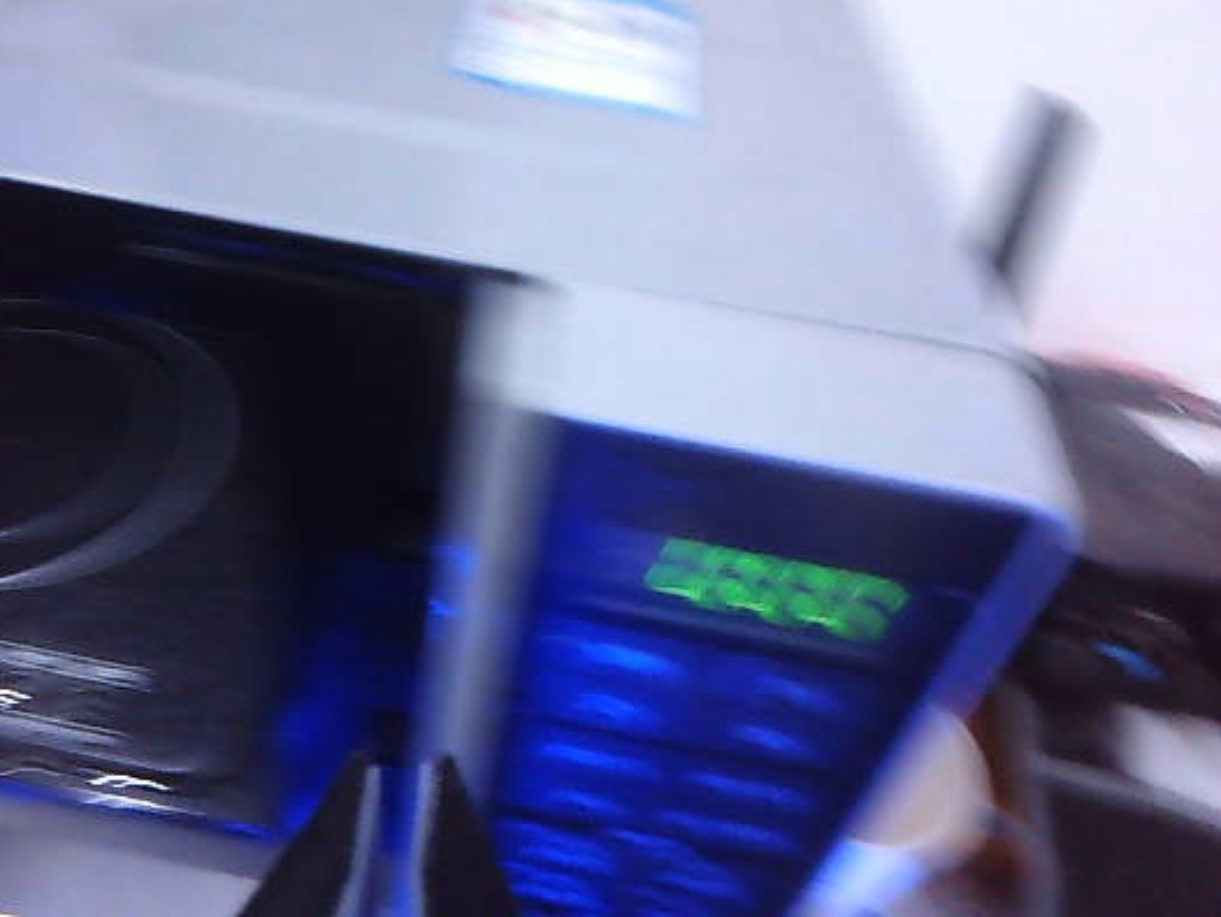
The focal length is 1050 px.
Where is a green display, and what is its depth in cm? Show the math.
Pixel: (792, 593)
Endpoints: (651, 566), (897, 614)
Size in pixels = √((897 - 651)² + (614 - 566)²) = 251 px
Real size ≈ 3.6 cm
Depth = focal length · real size / size in pixels = 1050 · 3.6 / 251 = 15.1 cm
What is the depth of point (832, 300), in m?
0.172
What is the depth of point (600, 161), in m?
0.196
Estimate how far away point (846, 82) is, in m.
0.238
